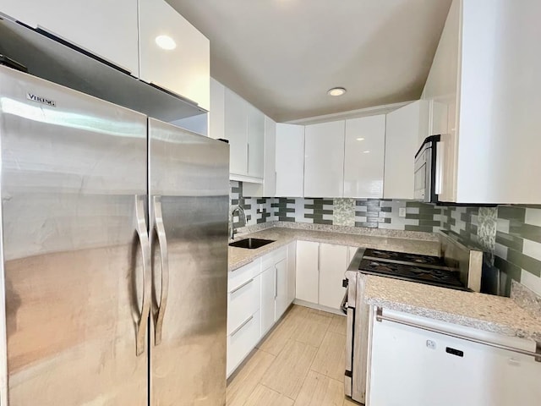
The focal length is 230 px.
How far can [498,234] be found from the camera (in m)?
1.21

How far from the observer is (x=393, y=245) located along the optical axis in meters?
2.24

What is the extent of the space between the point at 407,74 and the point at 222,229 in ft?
6.23

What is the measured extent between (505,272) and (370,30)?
1.51 metres

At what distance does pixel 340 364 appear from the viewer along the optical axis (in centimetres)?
179

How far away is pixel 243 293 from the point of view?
166 cm

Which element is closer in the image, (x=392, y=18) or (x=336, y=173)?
(x=392, y=18)

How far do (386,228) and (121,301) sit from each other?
267 cm

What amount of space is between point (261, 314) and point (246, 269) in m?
0.54

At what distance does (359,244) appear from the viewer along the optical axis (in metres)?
2.28

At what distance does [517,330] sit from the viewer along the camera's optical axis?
0.81 m

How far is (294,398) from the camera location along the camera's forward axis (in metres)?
1.49

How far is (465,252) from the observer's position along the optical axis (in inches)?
48.6

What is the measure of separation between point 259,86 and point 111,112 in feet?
5.37

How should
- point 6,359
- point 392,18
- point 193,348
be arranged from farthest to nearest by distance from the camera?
point 392,18, point 193,348, point 6,359

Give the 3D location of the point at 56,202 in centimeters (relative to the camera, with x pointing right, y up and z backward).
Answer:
(-57, 0, -60)

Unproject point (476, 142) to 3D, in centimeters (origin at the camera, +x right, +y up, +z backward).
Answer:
(77, 23, -85)

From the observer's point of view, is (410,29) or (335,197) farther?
(335,197)

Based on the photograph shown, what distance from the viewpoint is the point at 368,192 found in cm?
237

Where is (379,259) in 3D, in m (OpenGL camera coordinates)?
(0.84, -0.44, -1.74)

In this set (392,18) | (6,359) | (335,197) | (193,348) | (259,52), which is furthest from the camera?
(335,197)

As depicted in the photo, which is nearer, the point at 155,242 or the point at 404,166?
the point at 155,242

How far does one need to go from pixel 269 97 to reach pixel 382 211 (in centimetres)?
183
